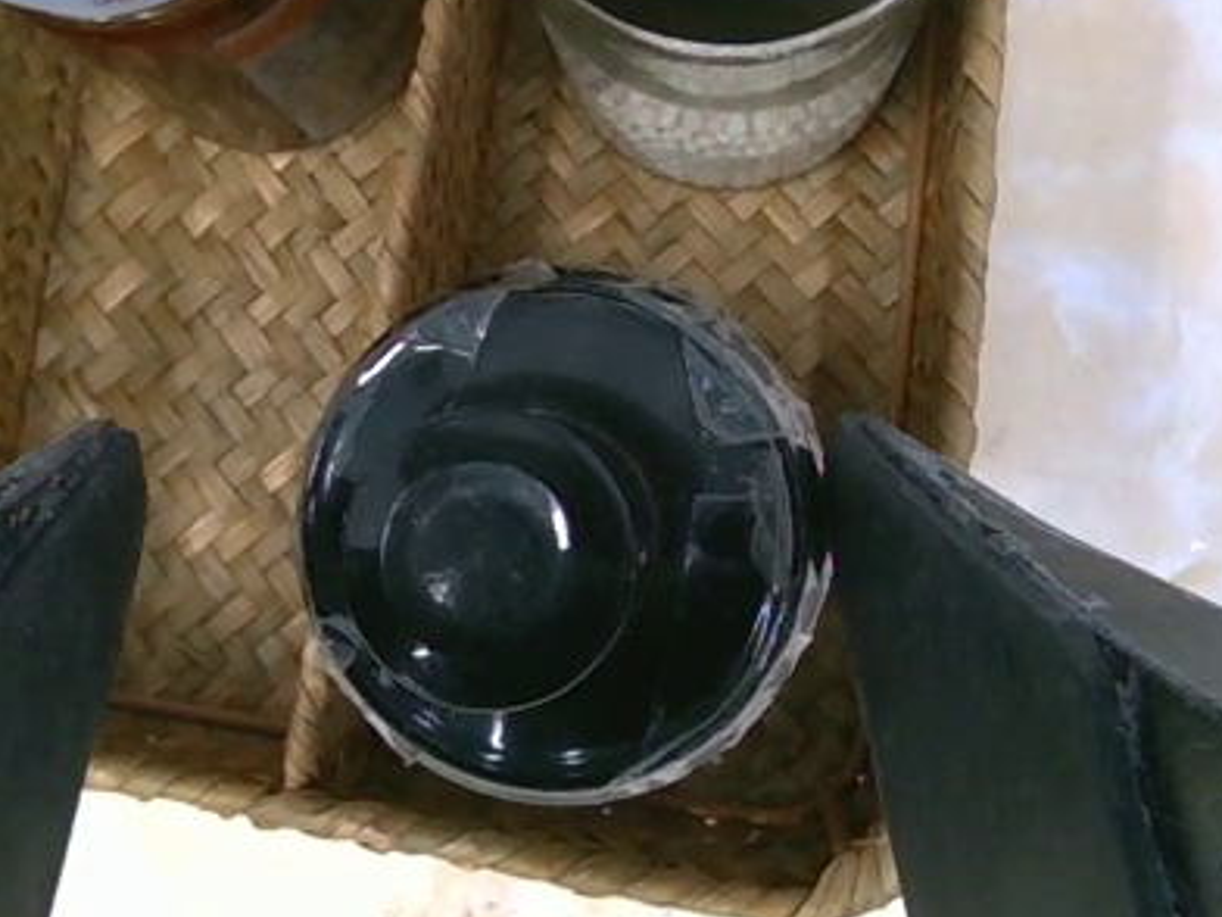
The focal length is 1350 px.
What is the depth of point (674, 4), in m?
0.162
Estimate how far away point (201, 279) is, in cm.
26.6
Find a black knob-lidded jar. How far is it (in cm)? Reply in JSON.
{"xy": [559, 531], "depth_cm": 13.0}
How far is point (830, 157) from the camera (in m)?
0.255
